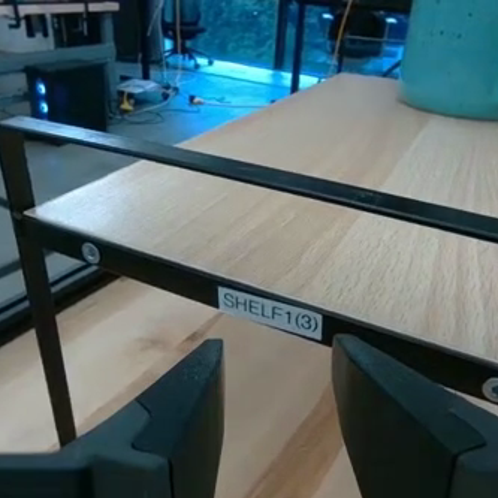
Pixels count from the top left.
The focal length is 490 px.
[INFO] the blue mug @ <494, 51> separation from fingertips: 30.1 centimetres
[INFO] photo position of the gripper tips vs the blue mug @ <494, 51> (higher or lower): lower
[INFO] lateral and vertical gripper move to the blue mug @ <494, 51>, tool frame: 15.7 centimetres right / 8.4 centimetres up
